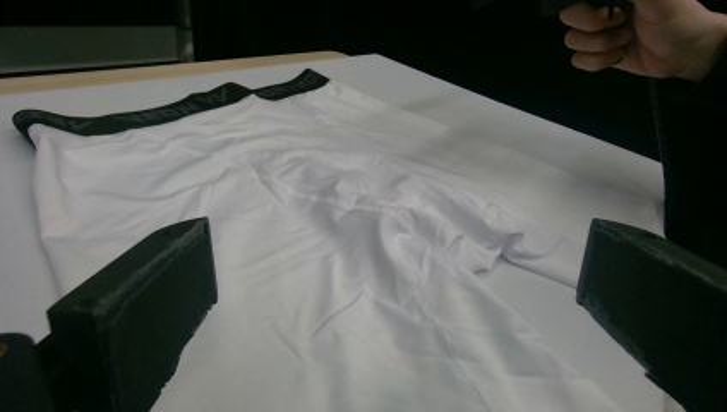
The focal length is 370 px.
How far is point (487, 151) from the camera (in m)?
0.42
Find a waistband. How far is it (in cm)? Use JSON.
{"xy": [156, 112], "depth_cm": 33.5}
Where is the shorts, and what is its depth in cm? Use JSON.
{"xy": [343, 213], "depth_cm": 25.3}
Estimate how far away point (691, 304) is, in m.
0.06
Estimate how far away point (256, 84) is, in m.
0.46
